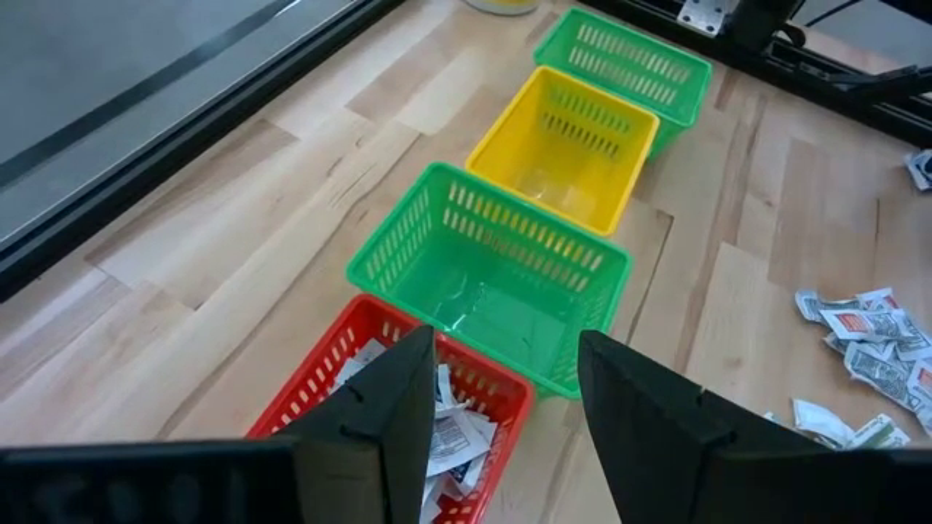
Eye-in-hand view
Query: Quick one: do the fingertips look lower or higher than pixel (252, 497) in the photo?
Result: In the photo, the fingertips appear higher than pixel (252, 497).
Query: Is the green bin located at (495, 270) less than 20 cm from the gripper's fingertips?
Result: No.
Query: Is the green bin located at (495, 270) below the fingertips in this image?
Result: No.
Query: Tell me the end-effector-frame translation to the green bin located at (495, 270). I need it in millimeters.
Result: It's 8 mm to the right, 68 mm down and 236 mm forward in the gripper's frame.
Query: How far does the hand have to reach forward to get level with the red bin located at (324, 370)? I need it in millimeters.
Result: 123 mm or so.
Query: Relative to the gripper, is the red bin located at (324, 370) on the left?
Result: Yes.
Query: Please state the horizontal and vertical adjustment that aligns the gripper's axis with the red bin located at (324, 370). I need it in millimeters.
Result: Aligning the claw with the red bin located at (324, 370) in the end effector's frame takes 89 mm to the left and 84 mm down.
